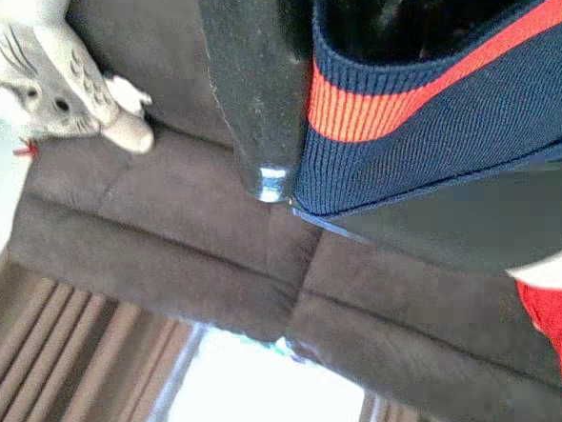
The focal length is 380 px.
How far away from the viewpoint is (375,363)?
2.770 ft

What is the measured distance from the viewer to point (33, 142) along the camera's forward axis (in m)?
0.923

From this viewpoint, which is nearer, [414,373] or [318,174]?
[318,174]

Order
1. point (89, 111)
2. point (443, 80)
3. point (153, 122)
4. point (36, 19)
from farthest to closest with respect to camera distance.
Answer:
1. point (153, 122)
2. point (89, 111)
3. point (36, 19)
4. point (443, 80)

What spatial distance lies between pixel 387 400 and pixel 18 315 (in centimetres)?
92.8

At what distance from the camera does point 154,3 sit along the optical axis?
0.619m

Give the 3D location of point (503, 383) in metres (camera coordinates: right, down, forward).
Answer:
(0.498, 0.386, 0.831)

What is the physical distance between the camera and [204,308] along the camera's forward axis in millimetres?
888

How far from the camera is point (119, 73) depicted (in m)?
0.806

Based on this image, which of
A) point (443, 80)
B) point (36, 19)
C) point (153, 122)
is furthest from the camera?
point (153, 122)

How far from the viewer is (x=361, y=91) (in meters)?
0.056

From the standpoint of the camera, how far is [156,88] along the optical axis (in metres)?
0.806

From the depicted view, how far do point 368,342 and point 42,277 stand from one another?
2.688 ft

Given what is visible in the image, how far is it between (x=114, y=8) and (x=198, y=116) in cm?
25.6

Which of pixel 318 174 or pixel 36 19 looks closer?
pixel 318 174

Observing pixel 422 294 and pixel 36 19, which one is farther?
pixel 422 294

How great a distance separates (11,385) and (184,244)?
22.42 inches

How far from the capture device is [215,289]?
888 mm

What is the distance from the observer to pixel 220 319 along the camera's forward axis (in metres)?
0.884

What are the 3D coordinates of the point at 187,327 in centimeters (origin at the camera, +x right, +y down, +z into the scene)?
(-25.0, 31.0, 101.2)

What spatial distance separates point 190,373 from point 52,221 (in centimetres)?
51.8

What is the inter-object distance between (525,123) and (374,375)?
0.866 m

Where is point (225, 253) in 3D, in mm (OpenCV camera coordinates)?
(-131, 101, 898)
